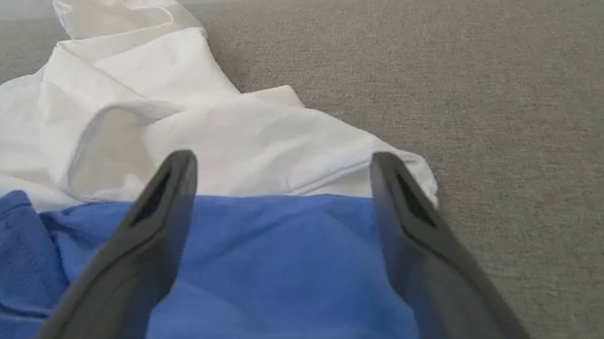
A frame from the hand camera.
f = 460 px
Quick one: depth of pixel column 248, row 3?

Depth: 37.8 cm.

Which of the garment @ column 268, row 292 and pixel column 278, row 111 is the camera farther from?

Pixel column 278, row 111 sits farther back.

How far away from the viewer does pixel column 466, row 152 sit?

That's 22.3 cm.

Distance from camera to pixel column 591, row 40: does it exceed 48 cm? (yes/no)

No.

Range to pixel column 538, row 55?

It's 26.4 cm away.

